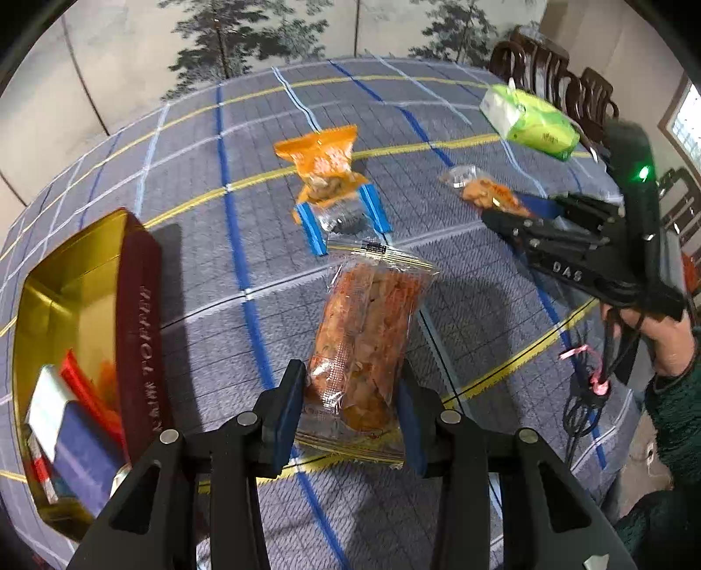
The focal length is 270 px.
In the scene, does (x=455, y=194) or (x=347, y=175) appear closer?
(x=347, y=175)

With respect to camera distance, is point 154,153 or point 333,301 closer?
point 333,301

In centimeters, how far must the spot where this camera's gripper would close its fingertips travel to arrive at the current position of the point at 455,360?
7.1

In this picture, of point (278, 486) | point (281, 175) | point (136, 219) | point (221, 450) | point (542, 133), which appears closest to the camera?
point (221, 450)

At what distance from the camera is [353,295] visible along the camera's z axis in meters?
0.120

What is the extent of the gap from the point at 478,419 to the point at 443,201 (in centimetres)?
17.2

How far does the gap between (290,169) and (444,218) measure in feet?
0.456

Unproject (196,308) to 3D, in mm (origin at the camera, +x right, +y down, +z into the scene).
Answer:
(-104, 7, 162)

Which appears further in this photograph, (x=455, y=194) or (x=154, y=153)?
(x=154, y=153)

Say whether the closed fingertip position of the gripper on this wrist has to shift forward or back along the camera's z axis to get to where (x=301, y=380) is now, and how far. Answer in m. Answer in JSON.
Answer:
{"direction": "back", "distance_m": 0.028}

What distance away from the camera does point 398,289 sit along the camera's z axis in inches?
4.81

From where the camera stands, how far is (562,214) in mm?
170

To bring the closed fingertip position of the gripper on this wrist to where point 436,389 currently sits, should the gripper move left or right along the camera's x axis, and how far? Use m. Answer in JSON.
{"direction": "right", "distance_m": 0.052}

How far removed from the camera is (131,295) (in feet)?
0.412

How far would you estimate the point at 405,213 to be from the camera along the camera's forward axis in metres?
0.201

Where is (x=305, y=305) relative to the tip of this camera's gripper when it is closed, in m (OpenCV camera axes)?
(-0.027, -0.030, 0.036)

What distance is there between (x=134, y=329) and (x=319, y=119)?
0.271 meters

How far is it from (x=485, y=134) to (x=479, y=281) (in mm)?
219

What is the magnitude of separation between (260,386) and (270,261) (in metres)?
0.083

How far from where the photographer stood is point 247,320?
0.526 ft

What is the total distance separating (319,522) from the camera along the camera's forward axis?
112 mm

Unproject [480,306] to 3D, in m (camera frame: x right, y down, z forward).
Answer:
(0.091, 0.006, 0.171)

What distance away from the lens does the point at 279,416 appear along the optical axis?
0.252 ft

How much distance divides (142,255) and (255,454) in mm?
163

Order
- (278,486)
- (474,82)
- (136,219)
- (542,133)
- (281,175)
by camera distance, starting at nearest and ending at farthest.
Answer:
1. (278,486)
2. (136,219)
3. (281,175)
4. (542,133)
5. (474,82)

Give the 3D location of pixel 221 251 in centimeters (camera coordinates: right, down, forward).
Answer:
(-9.4, -3.4, 18.1)

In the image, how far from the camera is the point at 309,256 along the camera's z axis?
0.181 m
